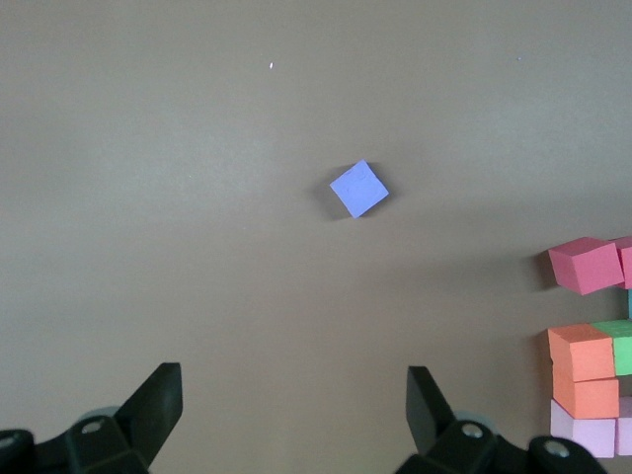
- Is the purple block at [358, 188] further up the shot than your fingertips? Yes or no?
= yes
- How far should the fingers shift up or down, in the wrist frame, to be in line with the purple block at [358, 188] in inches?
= 4.1 up
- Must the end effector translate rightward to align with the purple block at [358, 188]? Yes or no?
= yes
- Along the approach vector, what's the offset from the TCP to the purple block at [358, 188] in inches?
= 14.8
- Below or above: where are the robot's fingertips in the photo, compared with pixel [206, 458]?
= above
